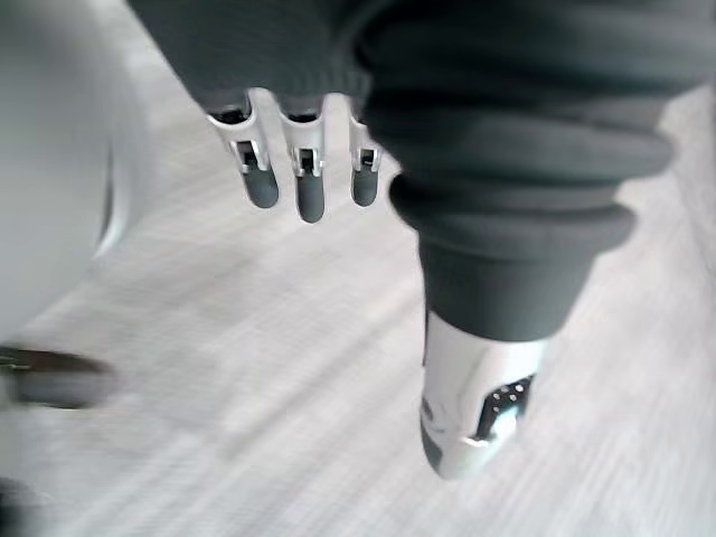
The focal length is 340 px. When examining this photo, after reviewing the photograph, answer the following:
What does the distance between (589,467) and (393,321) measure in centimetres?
87.7

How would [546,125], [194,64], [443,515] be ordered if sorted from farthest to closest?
1. [443,515]
2. [194,64]
3. [546,125]

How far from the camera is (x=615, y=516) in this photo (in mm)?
1155

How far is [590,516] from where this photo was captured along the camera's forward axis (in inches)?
40.62

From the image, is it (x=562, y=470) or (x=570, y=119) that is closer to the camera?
(x=570, y=119)

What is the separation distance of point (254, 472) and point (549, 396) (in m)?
0.724

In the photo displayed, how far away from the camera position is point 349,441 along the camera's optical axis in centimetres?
55.9

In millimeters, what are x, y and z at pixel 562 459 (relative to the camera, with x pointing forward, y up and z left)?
(908, -489, -525)

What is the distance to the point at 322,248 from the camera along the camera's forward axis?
56.8cm

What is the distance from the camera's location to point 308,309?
54.8 centimetres

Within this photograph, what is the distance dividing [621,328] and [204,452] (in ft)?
4.003

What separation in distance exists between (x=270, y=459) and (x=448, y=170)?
0.555 meters

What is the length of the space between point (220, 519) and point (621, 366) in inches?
47.88

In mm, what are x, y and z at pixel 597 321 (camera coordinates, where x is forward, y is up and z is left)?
(993, -131, -678)

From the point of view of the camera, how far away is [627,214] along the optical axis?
63 millimetres

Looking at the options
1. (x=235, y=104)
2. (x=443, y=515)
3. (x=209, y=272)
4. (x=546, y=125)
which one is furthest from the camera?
(x=443, y=515)

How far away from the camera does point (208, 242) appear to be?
0.493 m

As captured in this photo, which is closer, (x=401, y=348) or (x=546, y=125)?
(x=546, y=125)

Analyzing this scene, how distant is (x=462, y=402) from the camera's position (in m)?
0.082

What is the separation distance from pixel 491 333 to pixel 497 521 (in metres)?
0.899

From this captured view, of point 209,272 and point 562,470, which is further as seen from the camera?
point 562,470

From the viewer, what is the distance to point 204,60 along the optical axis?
0.066 meters

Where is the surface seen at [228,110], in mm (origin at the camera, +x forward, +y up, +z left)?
(106, 52, 43)
